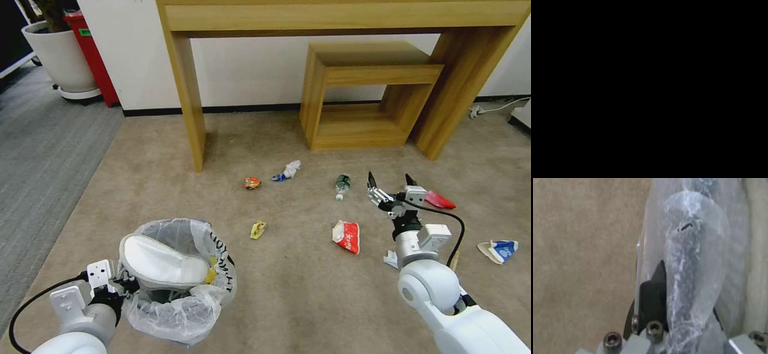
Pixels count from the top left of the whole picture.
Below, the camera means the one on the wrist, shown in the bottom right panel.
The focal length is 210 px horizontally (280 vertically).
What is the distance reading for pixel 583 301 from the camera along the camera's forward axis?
46.0 cm

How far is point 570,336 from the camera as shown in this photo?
16.75 inches

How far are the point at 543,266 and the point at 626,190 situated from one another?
275 mm

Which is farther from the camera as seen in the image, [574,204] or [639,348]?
[574,204]

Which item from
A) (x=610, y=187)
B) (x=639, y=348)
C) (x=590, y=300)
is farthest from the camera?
(x=610, y=187)

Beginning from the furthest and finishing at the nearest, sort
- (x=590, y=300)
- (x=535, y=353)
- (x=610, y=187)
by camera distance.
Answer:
(x=610, y=187)
(x=590, y=300)
(x=535, y=353)

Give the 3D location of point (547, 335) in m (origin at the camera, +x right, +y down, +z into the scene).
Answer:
(-0.211, 0.107, 0.421)

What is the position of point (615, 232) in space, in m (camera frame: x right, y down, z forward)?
(-0.090, -0.066, 0.546)

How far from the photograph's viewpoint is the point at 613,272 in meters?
0.497

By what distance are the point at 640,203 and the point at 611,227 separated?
0.103 meters

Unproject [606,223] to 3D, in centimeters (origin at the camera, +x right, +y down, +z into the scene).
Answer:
(-11.5, -8.4, 55.5)

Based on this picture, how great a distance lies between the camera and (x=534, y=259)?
491mm

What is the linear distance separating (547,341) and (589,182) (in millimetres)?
353

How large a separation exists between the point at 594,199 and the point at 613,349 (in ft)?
1.764

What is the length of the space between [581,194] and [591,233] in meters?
0.109

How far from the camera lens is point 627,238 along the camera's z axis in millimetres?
541

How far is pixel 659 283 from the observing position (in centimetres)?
11.3

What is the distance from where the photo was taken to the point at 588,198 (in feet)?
1.917

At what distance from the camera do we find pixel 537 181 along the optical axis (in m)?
0.590

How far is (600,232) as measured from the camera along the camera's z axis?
541mm

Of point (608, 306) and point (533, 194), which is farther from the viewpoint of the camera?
point (533, 194)

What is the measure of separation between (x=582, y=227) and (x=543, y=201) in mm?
127
